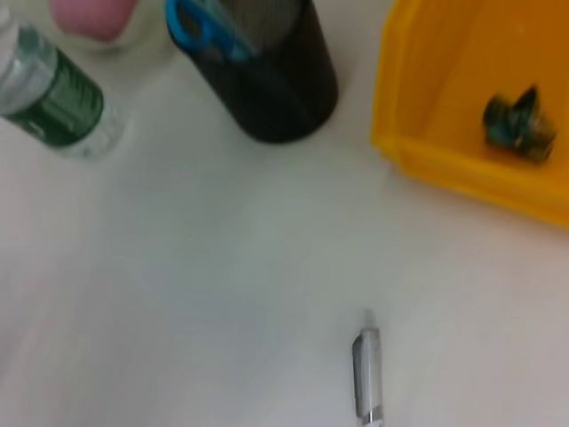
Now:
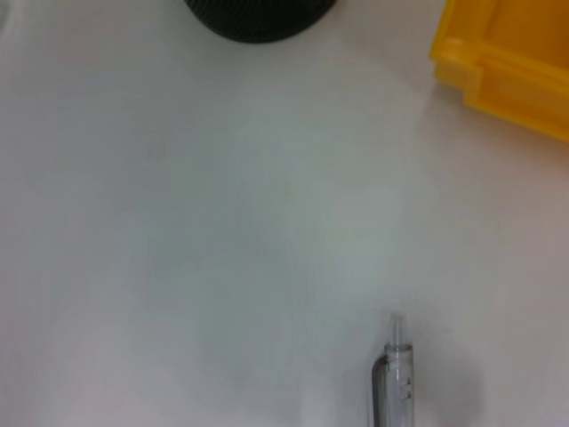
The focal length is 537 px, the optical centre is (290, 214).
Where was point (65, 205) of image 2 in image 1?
[156, 249]
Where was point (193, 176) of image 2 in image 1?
[238, 227]
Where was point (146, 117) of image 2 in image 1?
[209, 192]
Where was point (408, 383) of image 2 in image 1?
[375, 352]
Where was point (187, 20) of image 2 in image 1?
[237, 133]
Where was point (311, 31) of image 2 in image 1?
[313, 137]
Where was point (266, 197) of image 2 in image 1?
[284, 239]
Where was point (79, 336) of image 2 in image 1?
[161, 333]
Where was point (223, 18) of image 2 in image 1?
[259, 130]
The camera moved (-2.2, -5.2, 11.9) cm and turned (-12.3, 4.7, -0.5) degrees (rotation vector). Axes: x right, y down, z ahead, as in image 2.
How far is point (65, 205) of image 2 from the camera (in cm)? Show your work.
In image 1: (156, 249)
Lens distortion: small
With the camera's turn undone = (156, 249) rotated by (12.3, -4.7, 0.5) degrees = (107, 131)
Parallax in y = 131 - 205 = -74 px
Pixels from centre = 131 - 214 = -83 px
Depth = (focal length × move down - pixels from centre × move ahead) / parallax = (537 × (-5.2) - (-83) × 11.9) / (-74) = (-2792.4 - (-987.7)) / (-74) = -1804.7 / (-74) = 24.4 cm
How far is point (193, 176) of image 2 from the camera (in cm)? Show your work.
In image 1: (238, 227)
Lens distortion: small
With the camera's turn undone = (238, 227) rotated by (12.3, -4.7, 0.5) degrees = (192, 109)
Parallax in y = 109 - 176 = -67 px
Pixels from centre = 109 - 214 = -105 px
Depth = (focal length × move down - pixels from centre × move ahead) / parallax = (537 × (-5.2) - (-105) × 11.9) / (-67) = (-2792.4 - (-1249.5)) / (-67) = -1542.9 / (-67) = 23.0 cm
